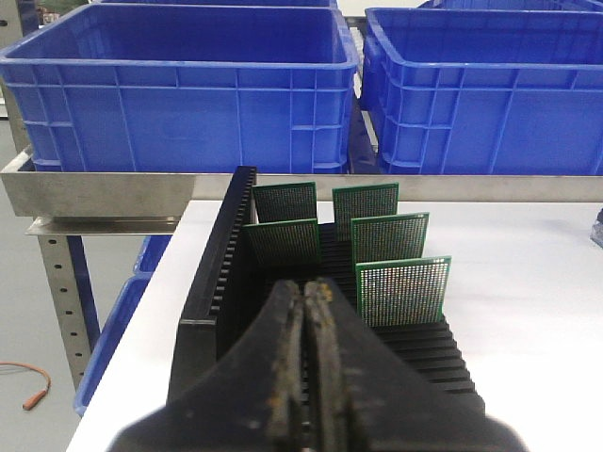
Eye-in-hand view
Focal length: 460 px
### Pick the nearer of pixel 510,21 and pixel 510,290.
pixel 510,290

### What distance separates pixel 504,24 from pixel 247,185?
62.7cm

### Who's closer to the camera, pixel 283,134 or pixel 247,185?
pixel 247,185

### Range to pixel 122,179?
60.0cm

### depth from camera for pixel 68,319
85.1cm

### How far into the scene is pixel 504,24, counting from the camera?
80.7cm

### How far is pixel 68,319 located from pixel 510,21?
94.8cm

### Based on this photo, what's the distance between pixel 510,290 and pixel 122,179?
47.2cm

